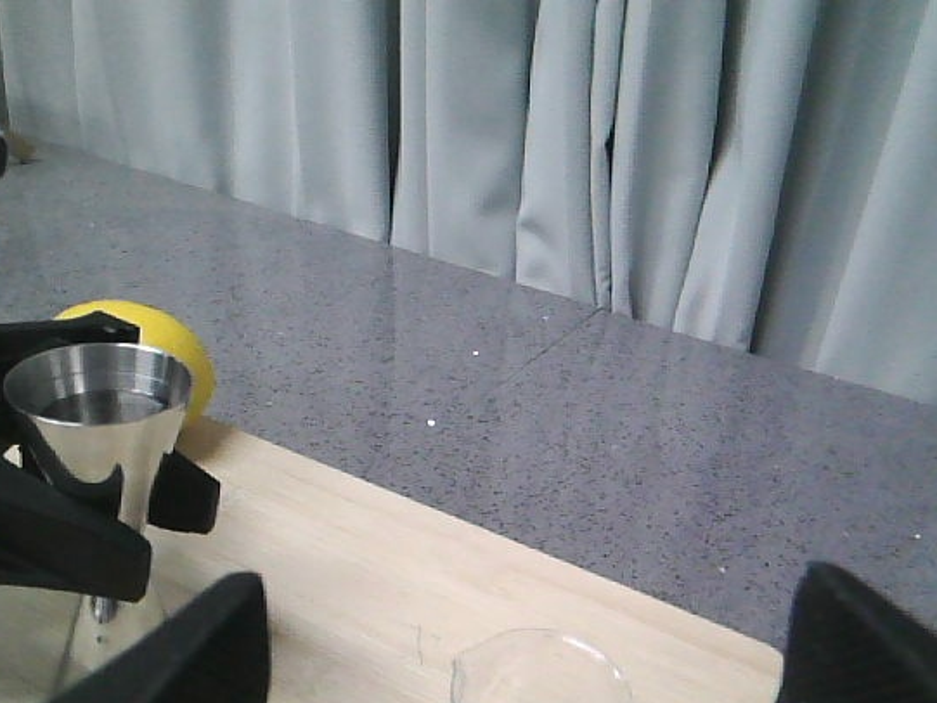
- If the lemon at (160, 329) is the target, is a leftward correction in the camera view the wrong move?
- no
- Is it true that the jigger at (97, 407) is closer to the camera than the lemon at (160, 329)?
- yes
